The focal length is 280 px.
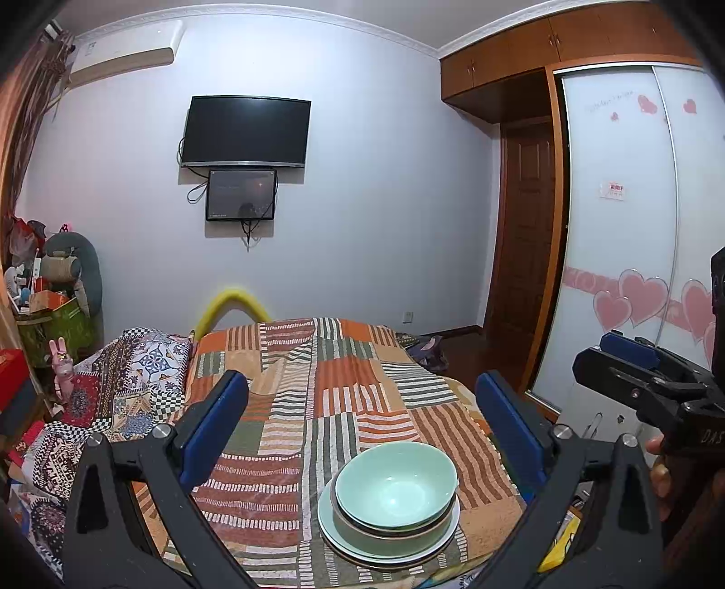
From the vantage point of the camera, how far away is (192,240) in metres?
1.34

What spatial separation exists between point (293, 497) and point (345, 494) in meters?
0.12

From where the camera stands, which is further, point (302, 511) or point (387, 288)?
point (387, 288)

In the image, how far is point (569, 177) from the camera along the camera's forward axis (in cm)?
105.5

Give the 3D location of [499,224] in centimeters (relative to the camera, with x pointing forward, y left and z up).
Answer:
(219.6, -120.0, 60.8)

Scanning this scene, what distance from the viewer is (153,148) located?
107.8cm

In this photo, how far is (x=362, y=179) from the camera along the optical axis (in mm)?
1690

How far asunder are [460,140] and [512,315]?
153.1 centimetres

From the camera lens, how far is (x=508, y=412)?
8.5 cm

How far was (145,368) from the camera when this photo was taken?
60.9 centimetres

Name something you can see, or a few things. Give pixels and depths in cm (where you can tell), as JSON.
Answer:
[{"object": "dark-rimmed bowl", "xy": [394, 521]}, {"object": "smaller screen", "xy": [242, 195], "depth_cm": 133.4}, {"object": "striped patchwork blanket", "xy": [317, 398], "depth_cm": 59.1}, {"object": "light green bowl", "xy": [396, 485], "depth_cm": 30.8}, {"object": "wide pale green plate", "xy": [389, 543]}, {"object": "dark television", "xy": [247, 131], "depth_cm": 124.6}]

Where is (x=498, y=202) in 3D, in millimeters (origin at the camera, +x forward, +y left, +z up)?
(2180, -1199, 808)

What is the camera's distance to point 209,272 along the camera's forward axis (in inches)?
56.00

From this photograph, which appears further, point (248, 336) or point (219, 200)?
point (219, 200)

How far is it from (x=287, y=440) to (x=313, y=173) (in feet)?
4.87

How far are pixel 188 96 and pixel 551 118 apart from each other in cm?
251.4

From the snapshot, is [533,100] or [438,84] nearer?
[533,100]

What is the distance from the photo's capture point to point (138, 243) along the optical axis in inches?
46.42
